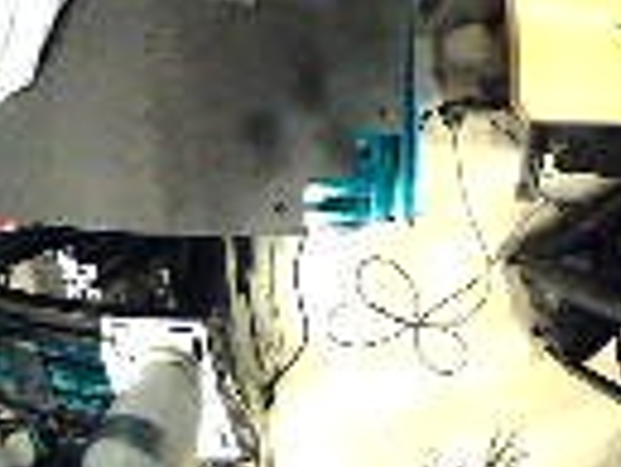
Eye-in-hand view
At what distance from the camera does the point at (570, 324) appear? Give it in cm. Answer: 96 centimetres
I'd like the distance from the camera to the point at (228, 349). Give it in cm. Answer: 87 centimetres
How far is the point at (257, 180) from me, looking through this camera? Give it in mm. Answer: 347 millimetres
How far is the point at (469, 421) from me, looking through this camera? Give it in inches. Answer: 51 inches
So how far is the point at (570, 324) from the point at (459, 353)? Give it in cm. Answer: 41 centimetres
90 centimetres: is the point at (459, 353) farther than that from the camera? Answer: Yes
